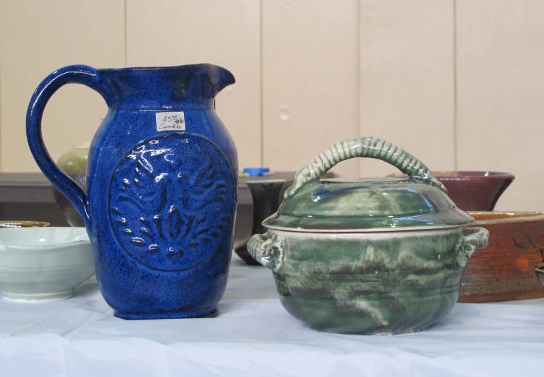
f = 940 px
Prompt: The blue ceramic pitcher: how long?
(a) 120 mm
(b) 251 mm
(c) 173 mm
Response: b

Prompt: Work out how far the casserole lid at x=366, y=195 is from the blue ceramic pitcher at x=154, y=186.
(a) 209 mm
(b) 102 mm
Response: a

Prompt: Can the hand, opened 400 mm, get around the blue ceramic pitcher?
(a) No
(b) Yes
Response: b

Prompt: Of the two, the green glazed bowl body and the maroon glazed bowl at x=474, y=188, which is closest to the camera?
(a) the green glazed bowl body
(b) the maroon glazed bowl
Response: a

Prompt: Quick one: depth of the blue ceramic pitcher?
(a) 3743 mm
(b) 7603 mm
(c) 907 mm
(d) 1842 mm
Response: c

